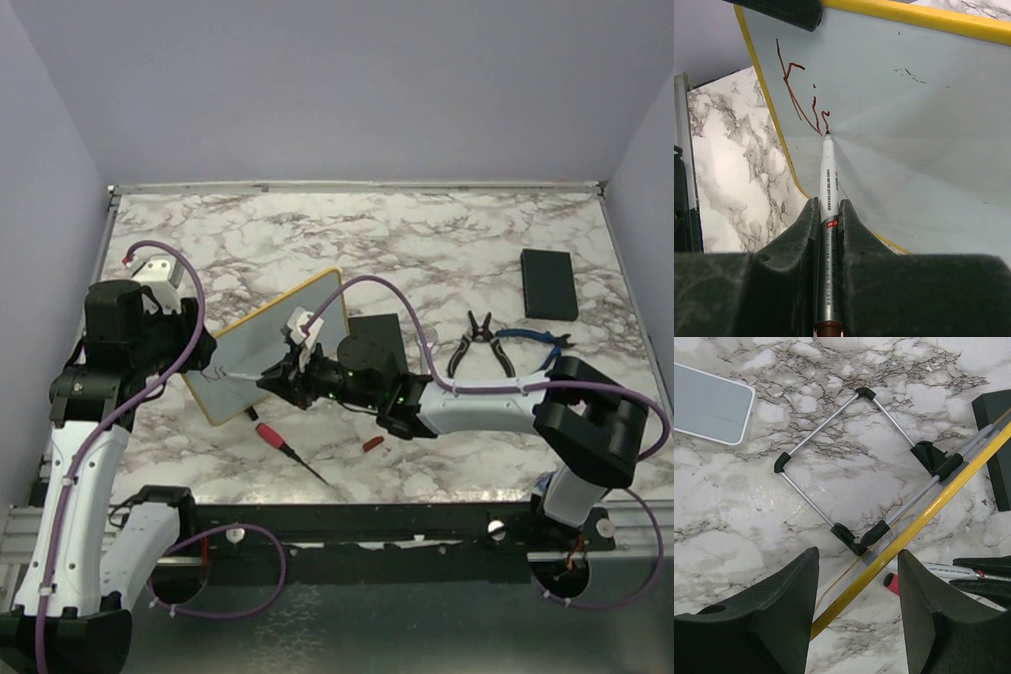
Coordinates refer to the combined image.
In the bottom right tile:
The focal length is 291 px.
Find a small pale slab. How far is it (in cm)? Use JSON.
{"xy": [695, 400], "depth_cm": 30.8}
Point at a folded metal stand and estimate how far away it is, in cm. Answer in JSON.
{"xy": [931, 458], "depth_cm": 37.1}
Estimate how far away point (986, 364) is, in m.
0.408
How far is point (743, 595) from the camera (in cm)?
8.6
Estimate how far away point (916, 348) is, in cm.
38.5
